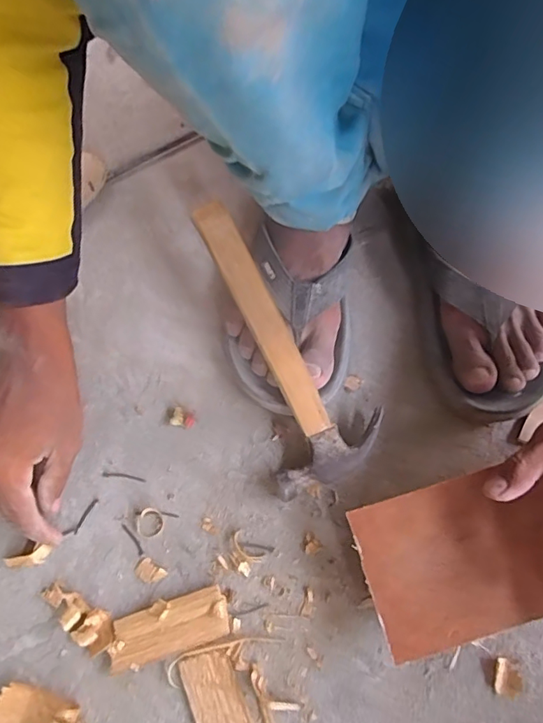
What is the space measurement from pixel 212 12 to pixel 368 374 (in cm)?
32.2

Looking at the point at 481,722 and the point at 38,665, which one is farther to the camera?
the point at 38,665

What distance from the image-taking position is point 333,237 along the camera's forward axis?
0.443 m

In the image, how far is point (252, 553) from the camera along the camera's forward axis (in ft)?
1.276

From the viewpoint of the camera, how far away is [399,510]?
0.359 m

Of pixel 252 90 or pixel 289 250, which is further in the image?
pixel 289 250

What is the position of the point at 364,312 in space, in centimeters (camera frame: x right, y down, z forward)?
(8.8, -4.6, 47.7)

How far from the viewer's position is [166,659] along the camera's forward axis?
358 millimetres

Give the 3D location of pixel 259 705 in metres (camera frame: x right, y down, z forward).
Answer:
(-0.008, 0.236, 0.342)

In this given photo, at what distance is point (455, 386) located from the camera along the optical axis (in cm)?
42.0

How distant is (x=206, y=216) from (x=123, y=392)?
0.558 ft

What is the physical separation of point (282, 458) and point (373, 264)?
0.701 ft

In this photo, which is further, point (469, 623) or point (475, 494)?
point (475, 494)

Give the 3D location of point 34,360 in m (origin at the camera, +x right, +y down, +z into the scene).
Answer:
(-0.167, 0.000, 0.370)

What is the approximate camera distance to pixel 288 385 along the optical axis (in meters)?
0.403

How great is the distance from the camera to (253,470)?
1.374 feet

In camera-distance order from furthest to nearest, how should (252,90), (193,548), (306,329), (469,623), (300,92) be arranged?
(306,329), (193,548), (469,623), (300,92), (252,90)

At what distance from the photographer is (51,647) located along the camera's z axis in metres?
0.371

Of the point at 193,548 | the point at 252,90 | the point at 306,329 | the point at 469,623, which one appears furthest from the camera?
the point at 306,329

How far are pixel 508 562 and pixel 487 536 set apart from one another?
2.0 centimetres

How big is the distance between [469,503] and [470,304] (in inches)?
6.53

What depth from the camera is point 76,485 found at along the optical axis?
42.4 centimetres

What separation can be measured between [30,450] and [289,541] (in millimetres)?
200
